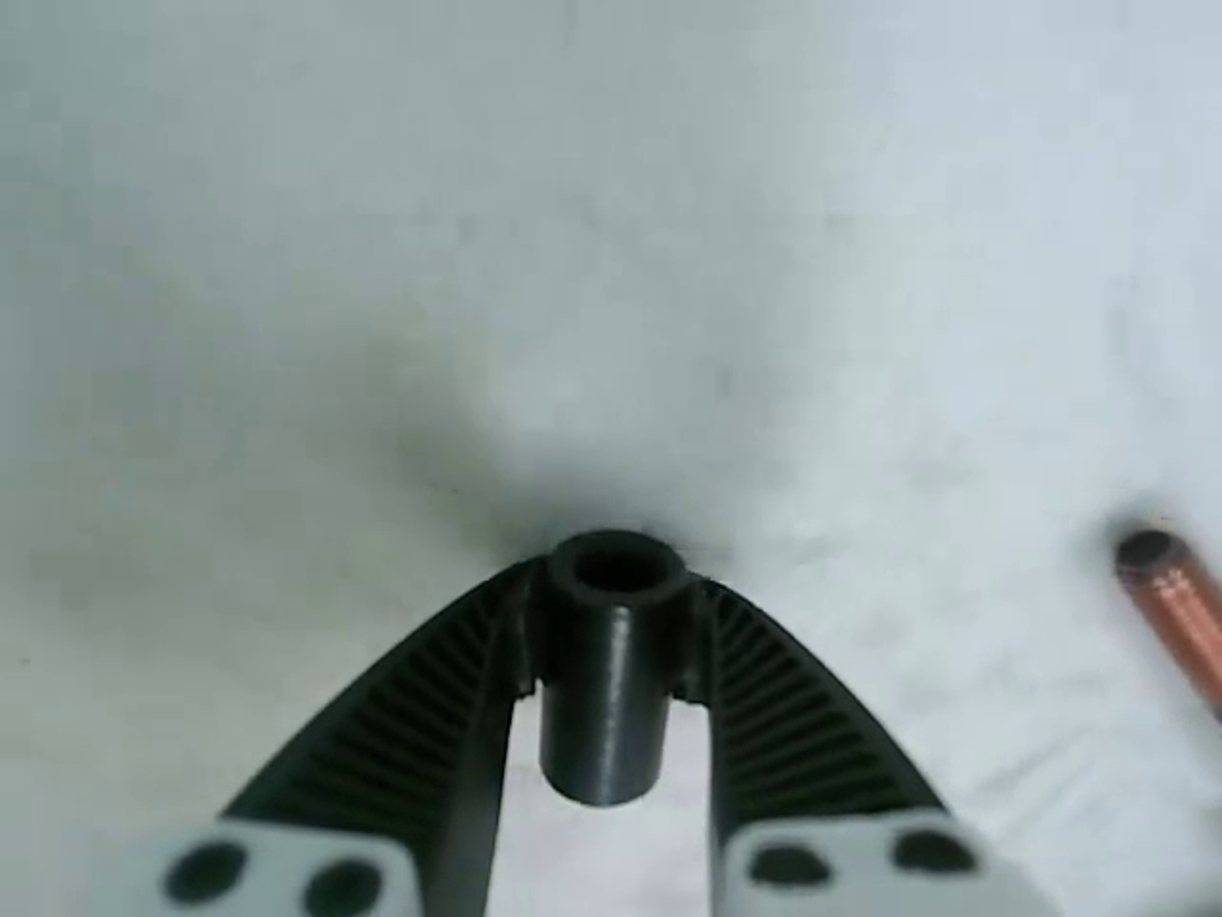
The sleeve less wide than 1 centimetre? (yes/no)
No.

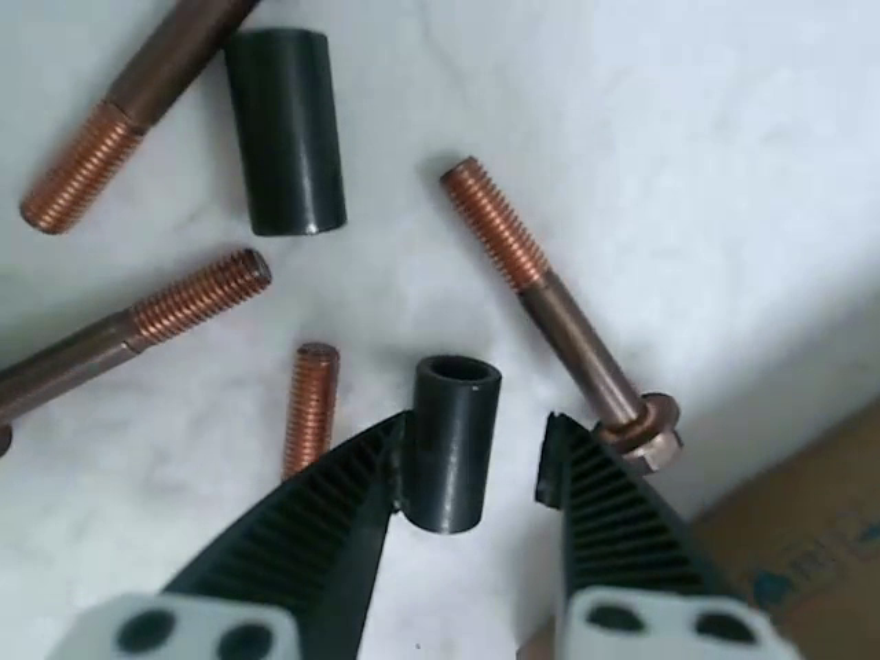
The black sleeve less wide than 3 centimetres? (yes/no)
Yes.

